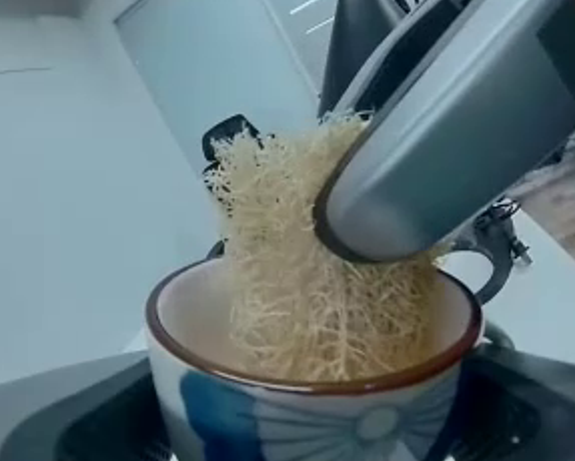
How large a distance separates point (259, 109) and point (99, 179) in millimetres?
1190

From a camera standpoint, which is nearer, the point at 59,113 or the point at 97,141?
the point at 59,113

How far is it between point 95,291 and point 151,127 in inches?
53.05

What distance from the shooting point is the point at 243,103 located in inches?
80.80

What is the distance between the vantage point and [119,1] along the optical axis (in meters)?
1.777

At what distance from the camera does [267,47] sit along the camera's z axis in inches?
72.29

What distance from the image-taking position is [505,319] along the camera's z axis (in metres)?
0.280

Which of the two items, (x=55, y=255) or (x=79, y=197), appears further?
(x=79, y=197)

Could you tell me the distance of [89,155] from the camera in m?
1.752

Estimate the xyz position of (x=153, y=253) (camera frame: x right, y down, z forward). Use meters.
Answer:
(-0.925, 0.169, 2.013)

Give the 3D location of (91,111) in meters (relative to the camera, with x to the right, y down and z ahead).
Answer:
(-1.400, -0.814, 1.842)

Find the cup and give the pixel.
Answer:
[311,421]

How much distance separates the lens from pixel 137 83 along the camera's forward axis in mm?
2075

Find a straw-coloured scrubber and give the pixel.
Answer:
[297,273]

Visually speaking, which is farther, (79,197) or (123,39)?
(123,39)

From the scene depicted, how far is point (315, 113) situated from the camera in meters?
1.998

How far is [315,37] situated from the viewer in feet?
5.738

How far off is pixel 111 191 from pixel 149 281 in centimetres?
64.3

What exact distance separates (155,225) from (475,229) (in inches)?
82.79
